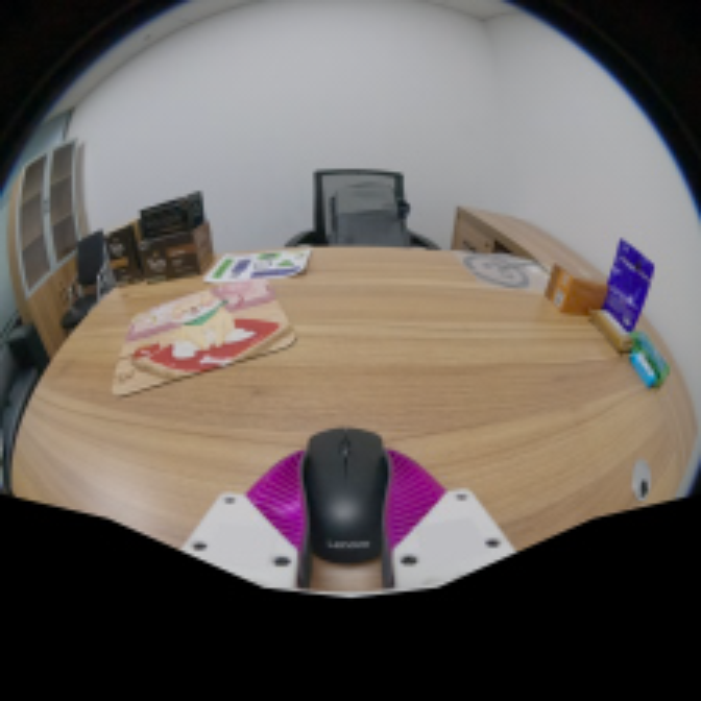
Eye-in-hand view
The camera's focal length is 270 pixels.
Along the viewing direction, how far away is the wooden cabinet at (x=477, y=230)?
101.7 cm

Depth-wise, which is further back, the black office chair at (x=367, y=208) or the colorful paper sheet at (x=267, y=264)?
the black office chair

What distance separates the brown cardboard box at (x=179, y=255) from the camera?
44.4 cm

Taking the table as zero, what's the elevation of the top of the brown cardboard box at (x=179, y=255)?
8.6 cm

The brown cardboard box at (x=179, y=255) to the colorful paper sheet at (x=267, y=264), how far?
18.9 cm

